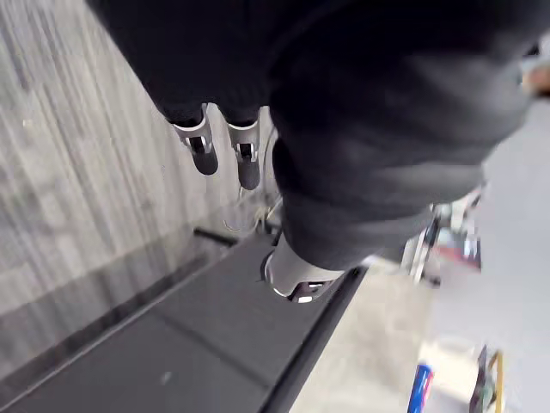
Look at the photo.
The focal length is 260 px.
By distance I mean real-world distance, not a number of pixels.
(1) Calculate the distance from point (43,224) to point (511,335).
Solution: 1504 mm
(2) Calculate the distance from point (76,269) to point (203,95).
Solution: 788 mm
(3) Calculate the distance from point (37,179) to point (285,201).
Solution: 709 mm
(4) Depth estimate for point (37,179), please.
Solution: 555 mm
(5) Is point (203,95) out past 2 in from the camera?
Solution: yes
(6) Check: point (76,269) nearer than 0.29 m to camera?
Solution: no
